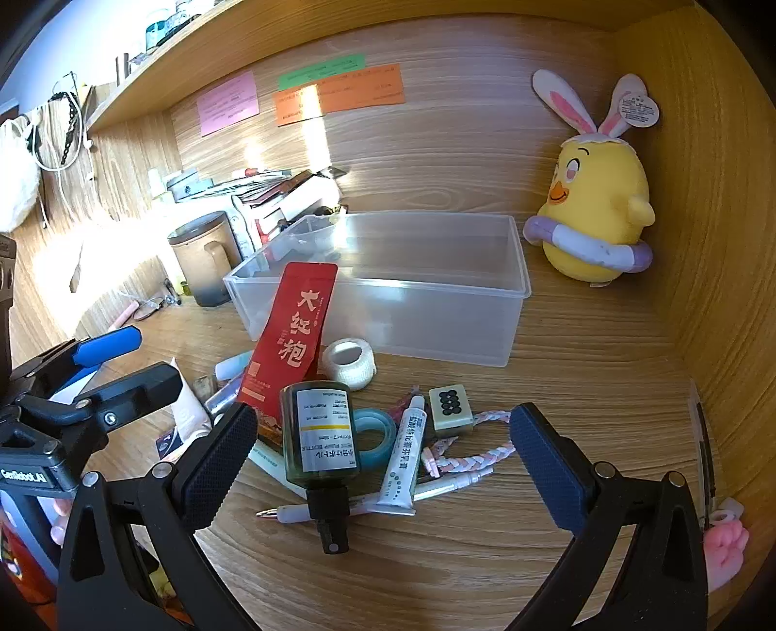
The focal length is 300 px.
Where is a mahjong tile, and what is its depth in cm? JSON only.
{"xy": [451, 403], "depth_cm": 18.7}
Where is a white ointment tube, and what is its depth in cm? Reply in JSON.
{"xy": [405, 461], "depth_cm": 15.5}
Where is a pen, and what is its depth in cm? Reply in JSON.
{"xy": [369, 500], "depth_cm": 14.7}
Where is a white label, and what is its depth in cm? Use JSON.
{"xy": [321, 442], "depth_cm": 13.7}
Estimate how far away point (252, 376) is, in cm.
20.5
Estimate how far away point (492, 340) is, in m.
0.214
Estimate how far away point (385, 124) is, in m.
0.366
